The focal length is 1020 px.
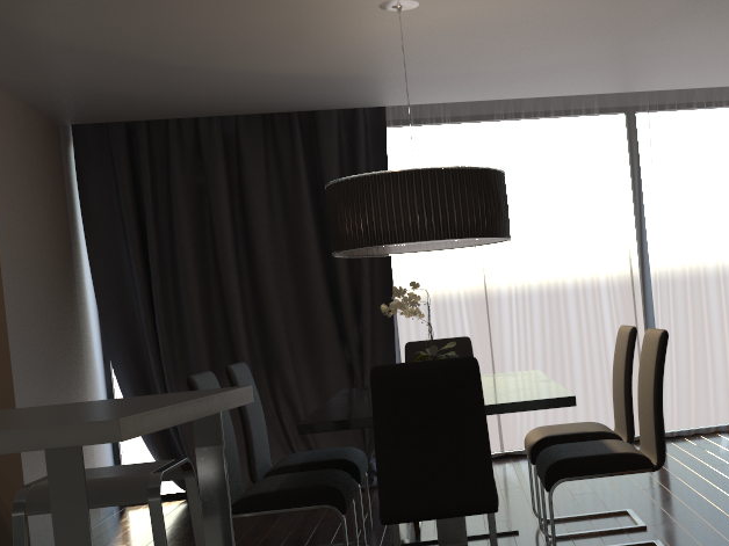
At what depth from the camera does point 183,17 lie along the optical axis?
4715 millimetres

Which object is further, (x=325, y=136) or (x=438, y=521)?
(x=325, y=136)

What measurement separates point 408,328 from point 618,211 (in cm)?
177

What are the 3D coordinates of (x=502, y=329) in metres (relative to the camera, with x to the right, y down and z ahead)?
(0.99, 0.41, 7.34)

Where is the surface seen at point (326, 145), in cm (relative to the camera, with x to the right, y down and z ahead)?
(-24, -86, 711)

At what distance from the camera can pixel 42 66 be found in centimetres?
543

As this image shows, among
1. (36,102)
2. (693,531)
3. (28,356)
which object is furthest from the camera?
(36,102)

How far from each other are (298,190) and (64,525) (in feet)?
17.5

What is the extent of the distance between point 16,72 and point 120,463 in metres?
2.89

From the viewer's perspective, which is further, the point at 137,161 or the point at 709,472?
the point at 137,161

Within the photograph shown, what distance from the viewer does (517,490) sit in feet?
19.7

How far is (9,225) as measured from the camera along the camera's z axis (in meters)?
5.73

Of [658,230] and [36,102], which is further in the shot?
[658,230]

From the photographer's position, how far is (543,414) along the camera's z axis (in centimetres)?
727

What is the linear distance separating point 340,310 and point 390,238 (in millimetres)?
3063

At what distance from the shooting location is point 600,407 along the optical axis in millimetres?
7298

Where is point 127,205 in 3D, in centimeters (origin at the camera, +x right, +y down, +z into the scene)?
(-152, -43, 709)

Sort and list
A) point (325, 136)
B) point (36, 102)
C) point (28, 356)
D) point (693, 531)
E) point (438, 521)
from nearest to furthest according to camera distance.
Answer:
1. point (438, 521)
2. point (693, 531)
3. point (28, 356)
4. point (36, 102)
5. point (325, 136)

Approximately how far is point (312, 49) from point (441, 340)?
5.54 ft

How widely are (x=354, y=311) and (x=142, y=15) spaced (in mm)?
2985

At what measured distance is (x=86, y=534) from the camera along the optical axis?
1.87 m

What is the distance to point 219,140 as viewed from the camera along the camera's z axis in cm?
708

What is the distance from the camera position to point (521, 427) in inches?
287
